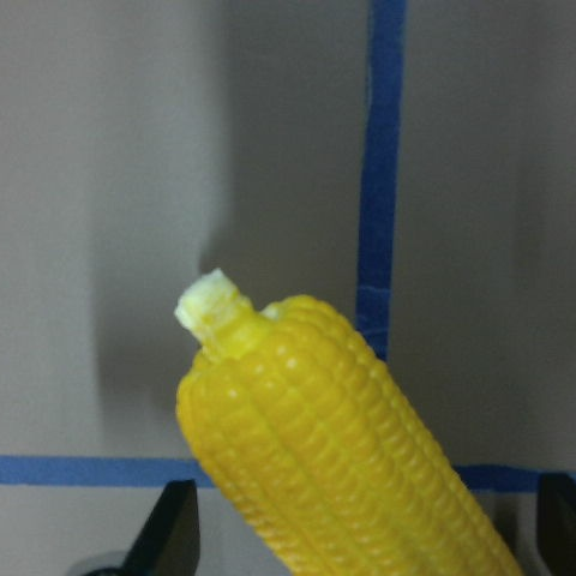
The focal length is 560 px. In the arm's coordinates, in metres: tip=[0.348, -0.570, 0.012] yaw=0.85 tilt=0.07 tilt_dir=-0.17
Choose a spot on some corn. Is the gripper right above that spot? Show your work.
Corn: at (297, 420)
Where the gripper would land: (363, 489)
Error right in the image ~ -0.018 m
Error up in the image ~ 0.036 m
Image right, in the arm's axes = (cos(yaw), sin(yaw)) = (cos(0.85), sin(0.85)) = (0.660, 0.751)
Image up, in the arm's axes = (-sin(yaw), cos(yaw)) = (-0.751, 0.660)
Move = error right * image right + error up * image up = -0.018 * (0.660, 0.751) + 0.036 * (-0.751, 0.660) = (-0.039, 0.010) m
New position = tip + move = (0.348, -0.570) + (-0.039, 0.010) = (0.309, -0.560) m
Distance to move = sqrt((-0.039)**2 + 0.010**2) = 0.040 m
Lined up (within 0.02 m)? 0.040 >= 0.02, so no
